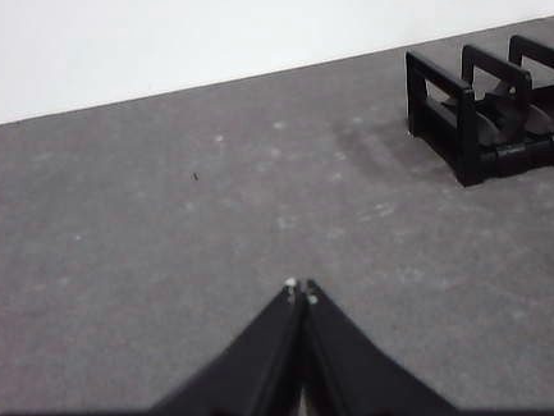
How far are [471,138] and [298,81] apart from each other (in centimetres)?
32.5

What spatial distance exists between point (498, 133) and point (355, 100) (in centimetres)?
21.0

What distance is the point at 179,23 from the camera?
709 millimetres

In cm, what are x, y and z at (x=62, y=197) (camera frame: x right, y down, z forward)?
(-18.7, -0.9, 51.8)

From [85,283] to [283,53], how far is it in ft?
1.49

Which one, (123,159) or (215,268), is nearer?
(215,268)

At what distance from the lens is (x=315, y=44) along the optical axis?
0.76m

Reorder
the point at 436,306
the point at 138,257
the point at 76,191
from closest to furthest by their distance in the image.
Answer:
the point at 436,306 < the point at 138,257 < the point at 76,191

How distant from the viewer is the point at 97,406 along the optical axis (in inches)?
12.03

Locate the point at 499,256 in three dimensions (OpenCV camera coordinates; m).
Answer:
(0.138, 0.030, 0.358)

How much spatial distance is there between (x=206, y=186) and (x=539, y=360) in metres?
0.30

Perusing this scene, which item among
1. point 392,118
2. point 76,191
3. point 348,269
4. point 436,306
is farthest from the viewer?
point 392,118

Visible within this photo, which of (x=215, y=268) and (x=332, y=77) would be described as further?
(x=332, y=77)

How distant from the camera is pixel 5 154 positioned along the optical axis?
634 mm

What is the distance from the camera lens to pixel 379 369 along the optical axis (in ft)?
0.30

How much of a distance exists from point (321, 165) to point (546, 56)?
0.20 m

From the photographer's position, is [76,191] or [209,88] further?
[209,88]

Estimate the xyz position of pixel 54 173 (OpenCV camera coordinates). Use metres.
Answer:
(-0.214, -0.034, 0.569)

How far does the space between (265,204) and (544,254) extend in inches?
8.03

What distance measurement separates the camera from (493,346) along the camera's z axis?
0.976ft

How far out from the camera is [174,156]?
56.1cm

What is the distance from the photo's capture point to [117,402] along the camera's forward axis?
1.004 feet

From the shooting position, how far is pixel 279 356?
0.318 feet
